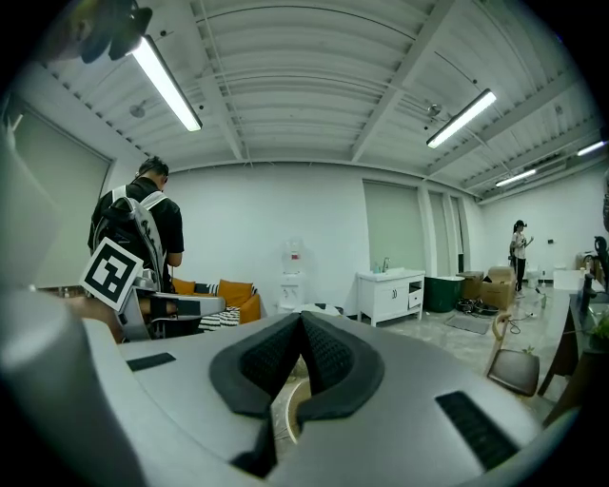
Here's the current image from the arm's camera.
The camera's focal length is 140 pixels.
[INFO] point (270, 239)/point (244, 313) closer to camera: point (244, 313)
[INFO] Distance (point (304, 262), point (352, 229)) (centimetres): 91
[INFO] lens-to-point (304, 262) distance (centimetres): 207
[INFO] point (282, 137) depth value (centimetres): 185
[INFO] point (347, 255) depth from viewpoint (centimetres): 215
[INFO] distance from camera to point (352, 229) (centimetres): 220
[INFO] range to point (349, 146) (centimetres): 205
